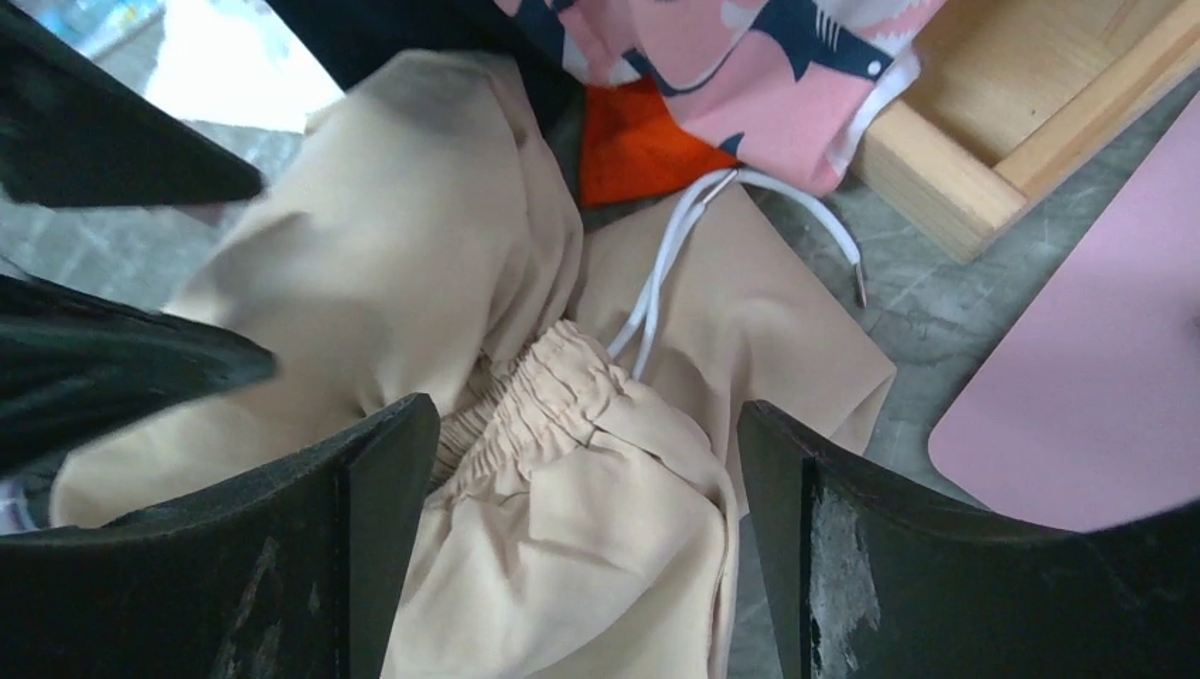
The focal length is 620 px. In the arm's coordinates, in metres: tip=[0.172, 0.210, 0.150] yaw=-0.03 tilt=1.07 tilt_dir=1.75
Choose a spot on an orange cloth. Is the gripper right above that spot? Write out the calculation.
Orange cloth: pixel (644, 149)
Spot straight below the gripper: (665, 420)
Error right in the image ≈ -0.023 m
Error up in the image ≈ 0.126 m
Image right, in the arm's axes = (cos(yaw), sin(yaw)) = (cos(-0.03), sin(-0.03)) = (1.000, -0.030)
Image up, in the arm's axes = (-sin(yaw), cos(yaw)) = (0.030, 1.000)
Move = error right × image right + error up × image up = -0.023 × (1.000, -0.030) + 0.126 × (0.030, 1.000) = (-0.019, 0.127) m
New position = tip + move = (0.172, 0.210) + (-0.019, 0.127) = (0.153, 0.337) m
Distance to move = √((-0.019)² + 0.127²) = 0.128 m
Lined up (within 0.02 m)? 0.128 ≥ 0.02, so no
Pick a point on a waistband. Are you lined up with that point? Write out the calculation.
Waistband: pixel (583, 425)
Spot straight below the gripper: (665, 420)
Error right in the image ≈ -0.027 m
Error up in the image ≈ -0.001 m
Image right, in the arm's axes = (cos(yaw), sin(yaw)) = (cos(-0.03), sin(-0.03)) = (1.000, -0.030)
Image up, in the arm's axes = (-sin(yaw), cos(yaw)) = (0.030, 1.000)
Move = error right × image right + error up × image up = -0.027 × (1.000, -0.030) + (-0.001) × (0.030, 1.000) = (-0.027, 0.000) m
New position = tip + move = (0.172, 0.210) + (-0.027, 0.000) = (0.145, 0.210) m
Distance to move = √((-0.027)² + 0.000²) = 0.027 m
Lined up (within 0.02 m)? 0.027 ≥ 0.02, so no
